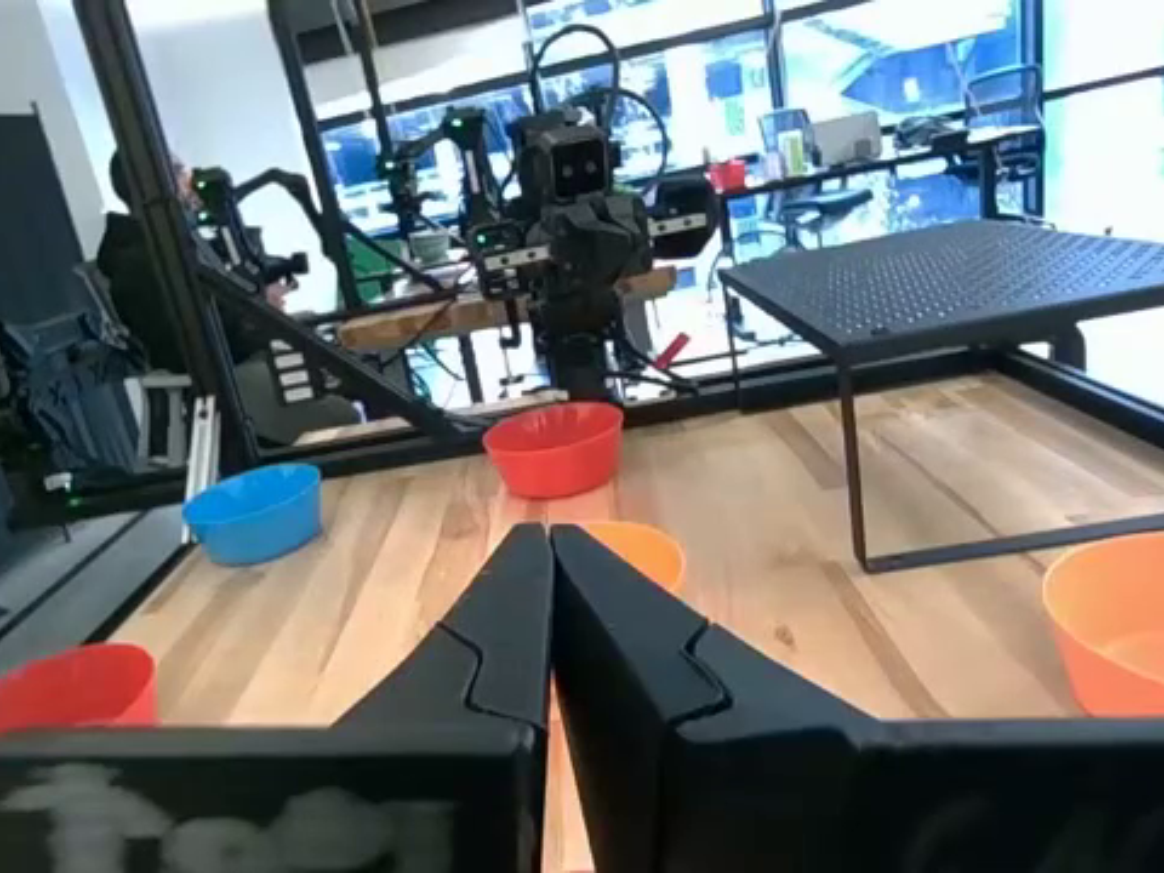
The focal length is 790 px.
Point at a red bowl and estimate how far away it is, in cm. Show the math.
Pixel: (549, 464)
Edges: (495, 464), (618, 439)
Span in pixels = √((618 − 495)² + (464 − 439)²) = 126 px
Real span ≈ 10.2 cm
Depth = focal length × real span ÷ span in pixels = 790 × 10.2 ÷ 126 = 64.0 cm
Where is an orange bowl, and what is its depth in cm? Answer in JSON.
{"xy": [1153, 597], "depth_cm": 33.9}
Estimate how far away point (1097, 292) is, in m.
0.391
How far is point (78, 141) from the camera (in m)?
3.330
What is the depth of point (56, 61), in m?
3.260
